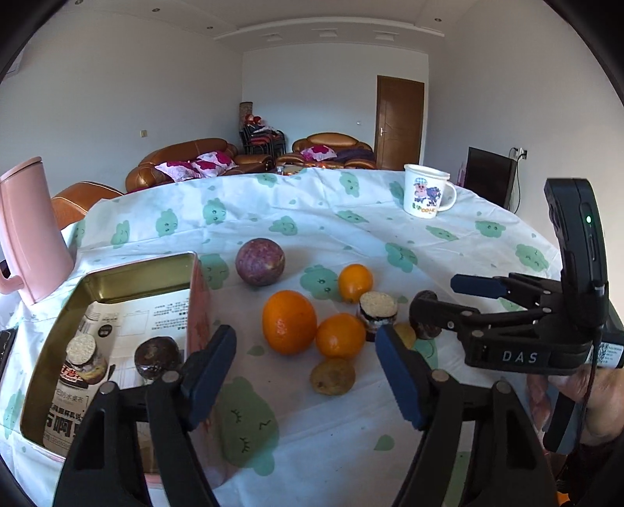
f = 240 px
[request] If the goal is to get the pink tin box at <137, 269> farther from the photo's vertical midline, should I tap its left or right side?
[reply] Right.
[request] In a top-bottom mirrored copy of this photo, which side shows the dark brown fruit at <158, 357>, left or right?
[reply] Left.
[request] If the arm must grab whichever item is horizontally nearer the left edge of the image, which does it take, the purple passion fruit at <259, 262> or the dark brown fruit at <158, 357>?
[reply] The dark brown fruit.
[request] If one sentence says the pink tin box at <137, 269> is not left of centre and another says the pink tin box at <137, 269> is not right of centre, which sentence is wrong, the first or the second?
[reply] The first.
